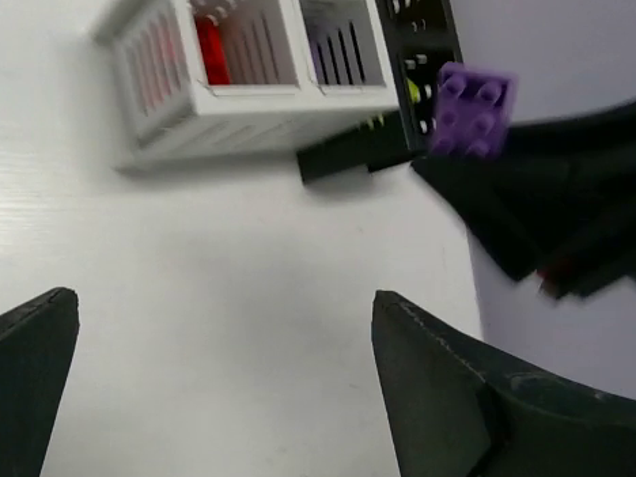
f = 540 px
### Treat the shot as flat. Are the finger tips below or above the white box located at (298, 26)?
below

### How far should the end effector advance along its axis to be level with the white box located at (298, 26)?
10.4 inches

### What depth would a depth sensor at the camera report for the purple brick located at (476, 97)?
10.0 inches

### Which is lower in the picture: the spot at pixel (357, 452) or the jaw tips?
the spot at pixel (357, 452)

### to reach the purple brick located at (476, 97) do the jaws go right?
yep

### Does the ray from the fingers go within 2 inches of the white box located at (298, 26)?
nope

